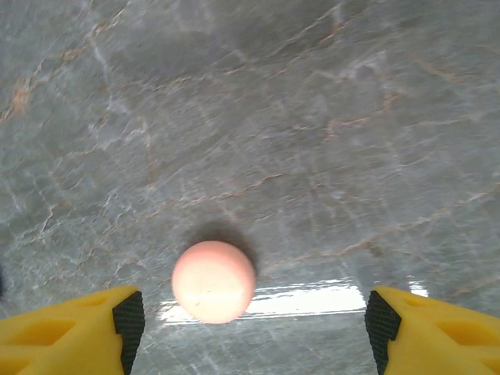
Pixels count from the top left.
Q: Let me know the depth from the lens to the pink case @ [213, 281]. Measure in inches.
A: 6.7 in
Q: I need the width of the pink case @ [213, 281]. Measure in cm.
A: 4.8 cm
